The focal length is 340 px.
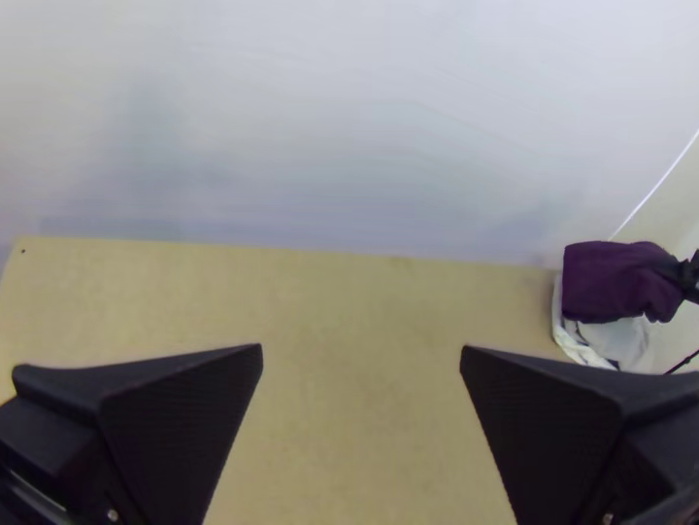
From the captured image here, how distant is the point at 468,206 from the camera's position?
65.9 cm

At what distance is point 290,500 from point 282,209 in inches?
17.38

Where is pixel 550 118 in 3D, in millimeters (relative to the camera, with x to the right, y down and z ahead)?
(376, -275, 506)

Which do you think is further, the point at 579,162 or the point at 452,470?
the point at 579,162

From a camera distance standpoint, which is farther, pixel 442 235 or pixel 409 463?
pixel 442 235

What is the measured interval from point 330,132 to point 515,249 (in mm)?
618

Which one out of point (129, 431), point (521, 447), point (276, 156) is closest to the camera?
point (129, 431)

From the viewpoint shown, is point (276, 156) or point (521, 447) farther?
point (276, 156)

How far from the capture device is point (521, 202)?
681mm

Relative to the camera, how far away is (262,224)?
22.60 inches

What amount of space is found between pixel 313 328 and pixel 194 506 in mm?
336

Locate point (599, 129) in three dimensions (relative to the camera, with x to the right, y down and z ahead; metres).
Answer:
(0.542, -0.294, 0.538)

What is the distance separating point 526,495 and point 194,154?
51.6cm

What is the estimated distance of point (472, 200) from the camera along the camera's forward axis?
0.65 meters

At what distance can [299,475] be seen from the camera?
0.905 ft

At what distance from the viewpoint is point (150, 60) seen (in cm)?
31.3

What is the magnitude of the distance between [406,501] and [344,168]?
1.555ft

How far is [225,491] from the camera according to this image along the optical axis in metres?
0.24

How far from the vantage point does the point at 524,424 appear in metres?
0.07

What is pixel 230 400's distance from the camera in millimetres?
83

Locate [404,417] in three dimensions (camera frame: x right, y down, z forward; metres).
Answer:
(0.063, 0.179, 0.355)

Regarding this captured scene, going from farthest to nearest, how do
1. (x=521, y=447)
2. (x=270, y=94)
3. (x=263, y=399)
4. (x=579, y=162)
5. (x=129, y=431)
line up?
(x=579, y=162)
(x=270, y=94)
(x=263, y=399)
(x=521, y=447)
(x=129, y=431)

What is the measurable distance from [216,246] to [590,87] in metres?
0.71
